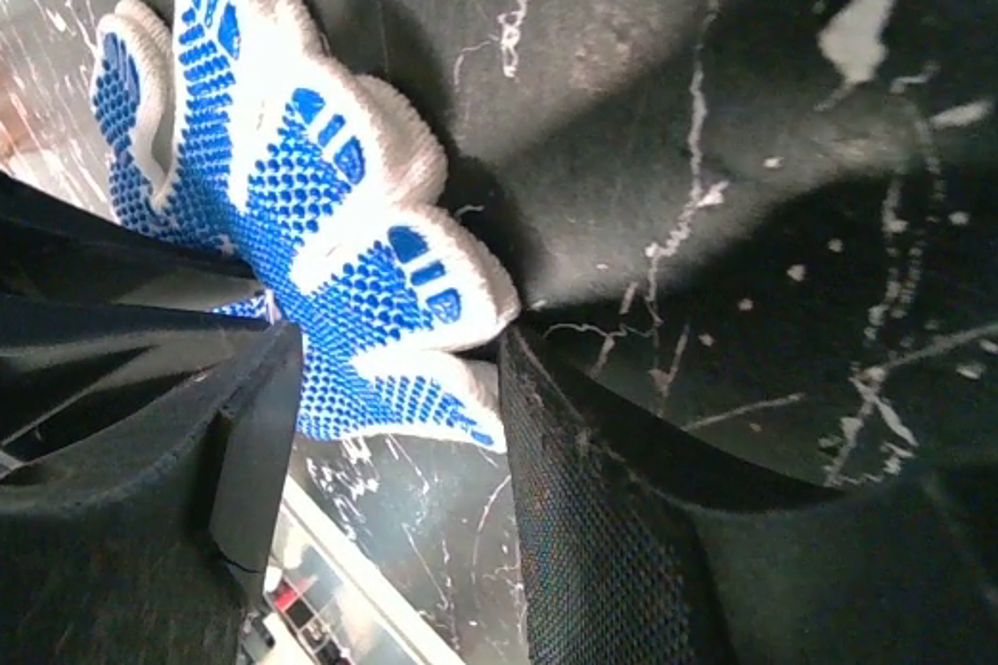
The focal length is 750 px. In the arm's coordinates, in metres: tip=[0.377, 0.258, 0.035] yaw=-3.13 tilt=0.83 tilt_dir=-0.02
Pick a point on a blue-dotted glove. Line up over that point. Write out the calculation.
Blue-dotted glove: at (282, 160)
Spot straight below the gripper: (415, 321)
Error right in the image: about -0.040 m
Error up in the image: about 0.017 m
Image right, in the arm's axes = (cos(yaw), sin(yaw)) = (cos(-3.13), sin(-3.13)) = (-1.000, -0.012)
Image up, in the arm's axes = (-sin(yaw), cos(yaw)) = (0.012, -1.000)
Move = error right * image right + error up * image up = -0.040 * (-1.000, -0.012) + 0.017 * (0.012, -1.000) = (0.040, -0.017) m
New position = tip + move = (0.377, 0.258) + (0.040, -0.017) = (0.417, 0.241) m
Length of the move = sqrt(0.040^2 + (-0.017)^2) = 0.043 m
Already lined up (within 0.02 m)? 0.043 >= 0.02, so no
